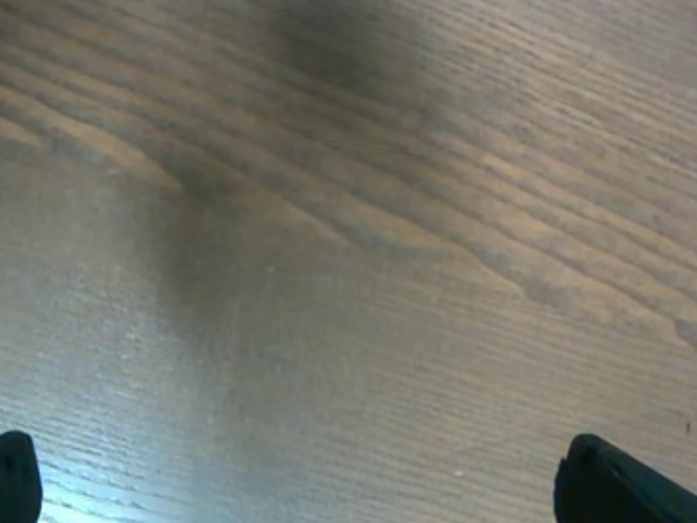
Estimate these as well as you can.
> How far does the camera sit from point 640,502?
7.7 cm
> Okay, point 387,418 versus point 602,143: which one's closer to the camera?
Point 387,418
> I'm trying to figure out if point 218,34 or point 587,62 is closer to the camera. Which?
Point 218,34
> Estimate depth: point 8,466.
8.7 cm
> For this image, determine the depth of point 692,482.
31.6 cm
> What's the length of the vector from point 602,143 to point 692,482?
16.6 cm
